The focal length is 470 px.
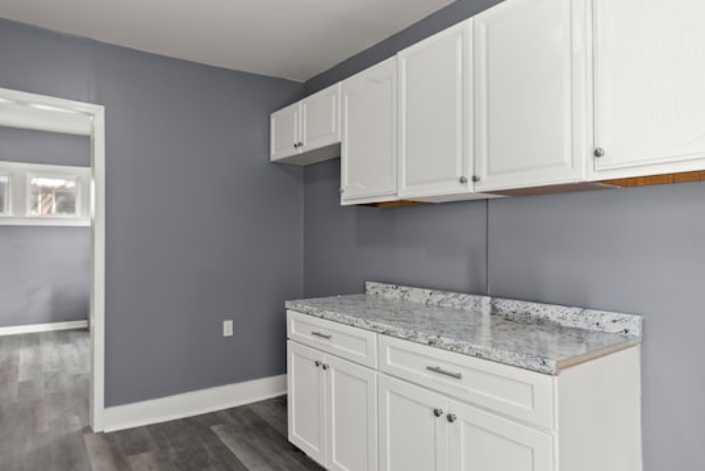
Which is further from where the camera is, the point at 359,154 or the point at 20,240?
the point at 20,240

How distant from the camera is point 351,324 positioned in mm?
2172

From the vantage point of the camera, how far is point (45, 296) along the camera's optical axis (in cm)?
562

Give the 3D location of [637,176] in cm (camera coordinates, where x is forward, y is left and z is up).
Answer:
(155, -91, 19)

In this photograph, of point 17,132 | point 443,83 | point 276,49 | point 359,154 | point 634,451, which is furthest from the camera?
point 17,132

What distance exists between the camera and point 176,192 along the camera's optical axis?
125 inches

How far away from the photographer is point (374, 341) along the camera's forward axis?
2.04 metres

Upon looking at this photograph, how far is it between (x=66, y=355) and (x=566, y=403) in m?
4.76

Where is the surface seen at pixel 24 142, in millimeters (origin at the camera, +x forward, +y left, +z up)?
(5486, 4022, 1137)

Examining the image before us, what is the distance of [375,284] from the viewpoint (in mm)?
2958

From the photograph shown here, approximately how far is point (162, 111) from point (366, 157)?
155 cm

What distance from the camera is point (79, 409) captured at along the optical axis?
3171 mm

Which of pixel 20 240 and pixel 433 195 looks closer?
pixel 433 195

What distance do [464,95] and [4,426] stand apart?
335cm

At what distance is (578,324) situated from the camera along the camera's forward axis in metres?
1.93

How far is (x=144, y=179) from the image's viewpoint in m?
3.05

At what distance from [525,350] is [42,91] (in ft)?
9.66

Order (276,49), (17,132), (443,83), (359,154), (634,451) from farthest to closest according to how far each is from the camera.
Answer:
1. (17,132)
2. (276,49)
3. (359,154)
4. (443,83)
5. (634,451)

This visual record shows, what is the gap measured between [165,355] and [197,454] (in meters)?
0.79

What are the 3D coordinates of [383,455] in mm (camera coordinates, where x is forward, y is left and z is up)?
(1991, -129, -938)

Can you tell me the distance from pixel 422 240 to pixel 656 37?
4.83 feet

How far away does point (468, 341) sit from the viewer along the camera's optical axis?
5.48 ft

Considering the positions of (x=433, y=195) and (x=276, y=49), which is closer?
(x=433, y=195)
